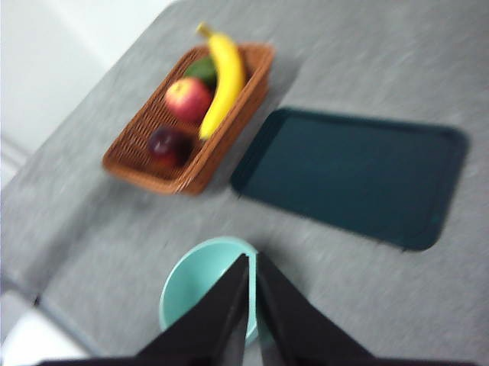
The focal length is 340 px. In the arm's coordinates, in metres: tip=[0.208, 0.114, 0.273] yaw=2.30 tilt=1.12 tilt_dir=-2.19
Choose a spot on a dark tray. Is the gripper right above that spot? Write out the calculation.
Dark tray: pixel (356, 174)
Where the gripper would land: below the image
Offset right in the image ≈ 0.033 m
Offset up in the image ≈ 0.221 m
Image right, in the arm's axes = (cos(yaw), sin(yaw)) = (cos(2.30), sin(2.30)) = (-0.666, 0.746)
Image up, in the arm's axes = (-sin(yaw), cos(yaw)) = (-0.746, -0.666)
Move = offset right · image right + offset up · image up = 0.033 · (-0.666, 0.746) + 0.221 · (-0.746, -0.666) = (-0.187, -0.123) m
Goal = tip + move = (0.208, 0.114) + (-0.187, -0.123) = (0.021, -0.009) m
Length of the move = √((-0.187)² + (-0.123)²) = 0.224 m
Lined up (within 0.02 m)? 0.224 ≥ 0.02, so no
